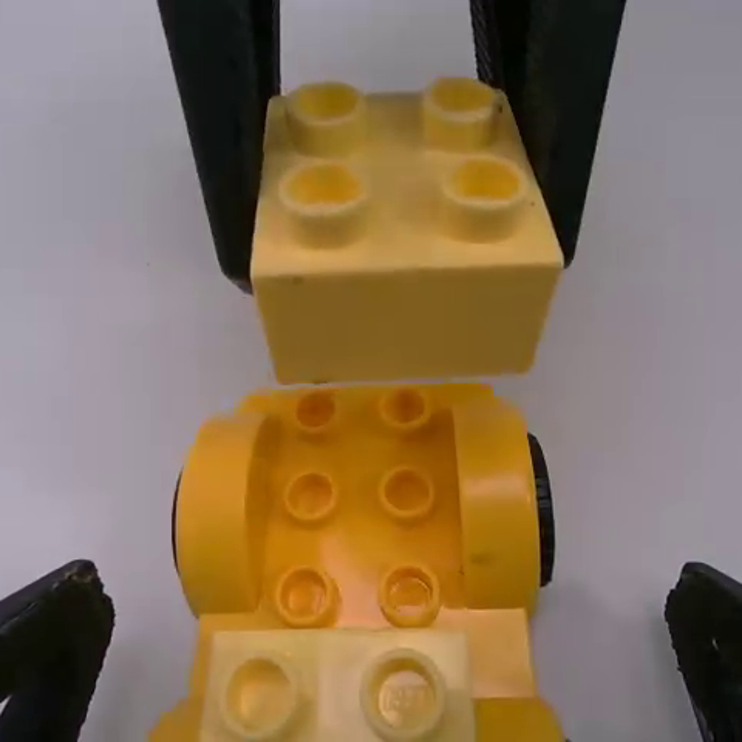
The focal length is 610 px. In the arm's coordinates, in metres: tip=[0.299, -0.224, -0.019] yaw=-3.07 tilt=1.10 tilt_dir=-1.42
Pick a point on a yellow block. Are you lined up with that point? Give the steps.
Yellow block: at (401, 317)
Where the gripper would land if lowered vertically: (385, 595)
Gap right in the picture ≈ 0.009 m
Gap up in the picture ≈ 0.016 m
Picture right, in the arm's axes = (cos(yaw), sin(yaw)) = (cos(-3.07), sin(-3.07)) = (-0.997, -0.072)
Picture up, in the arm's axes = (-sin(yaw), cos(yaw)) = (0.072, -0.997)
Move = gap right × picture right + gap up × picture up = 0.009 × (-0.997, -0.072) + 0.016 × (0.072, -0.997) = (-0.008, -0.017) m
New position = tip + move = (0.299, -0.224) + (-0.008, -0.017) = (0.291, -0.241) m
Length of the move = √((-0.008)² + (-0.017)²) = 0.019 m
Lined up (within 0.02 m)? 0.019 < 0.02, so yes
